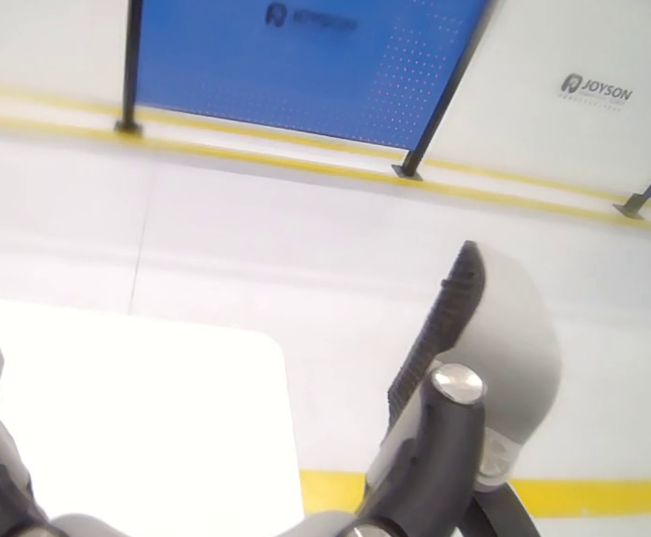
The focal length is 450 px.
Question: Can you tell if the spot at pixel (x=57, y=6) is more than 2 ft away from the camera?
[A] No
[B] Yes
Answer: [B]

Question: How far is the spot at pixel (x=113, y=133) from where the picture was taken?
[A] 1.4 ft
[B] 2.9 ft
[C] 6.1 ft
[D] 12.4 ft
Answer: [C]

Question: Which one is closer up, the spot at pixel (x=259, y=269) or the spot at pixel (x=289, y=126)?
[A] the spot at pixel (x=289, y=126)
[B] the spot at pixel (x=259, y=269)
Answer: [B]

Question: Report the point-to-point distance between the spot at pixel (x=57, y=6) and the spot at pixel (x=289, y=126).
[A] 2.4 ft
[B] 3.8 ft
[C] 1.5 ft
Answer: [B]

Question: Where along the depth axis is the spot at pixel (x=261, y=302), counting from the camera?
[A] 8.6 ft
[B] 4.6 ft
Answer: [B]

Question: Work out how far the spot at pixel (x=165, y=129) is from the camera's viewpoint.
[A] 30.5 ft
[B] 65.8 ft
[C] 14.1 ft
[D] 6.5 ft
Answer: [D]

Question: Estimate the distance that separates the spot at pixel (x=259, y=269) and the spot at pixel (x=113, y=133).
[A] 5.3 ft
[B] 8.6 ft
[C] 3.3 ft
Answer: [C]

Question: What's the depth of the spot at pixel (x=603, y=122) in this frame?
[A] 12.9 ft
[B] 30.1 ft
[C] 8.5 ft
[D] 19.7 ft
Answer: [C]

